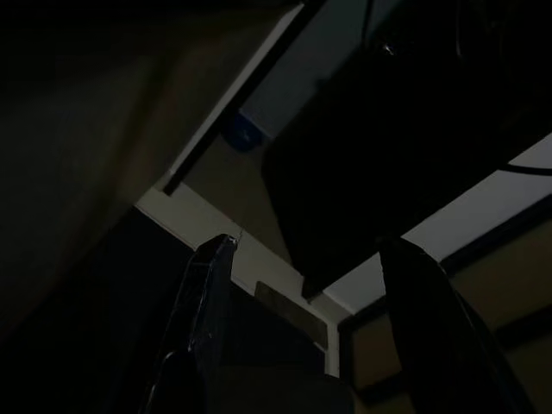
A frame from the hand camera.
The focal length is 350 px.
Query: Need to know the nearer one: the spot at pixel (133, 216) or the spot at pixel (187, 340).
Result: spot at pixel (187, 340)
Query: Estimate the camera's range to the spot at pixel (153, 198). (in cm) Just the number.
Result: 106.5
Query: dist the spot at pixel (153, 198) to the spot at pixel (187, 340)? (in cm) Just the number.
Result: 106.3
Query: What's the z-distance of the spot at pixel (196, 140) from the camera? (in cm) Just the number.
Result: 105.1
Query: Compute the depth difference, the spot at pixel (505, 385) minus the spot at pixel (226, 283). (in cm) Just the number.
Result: -3.4
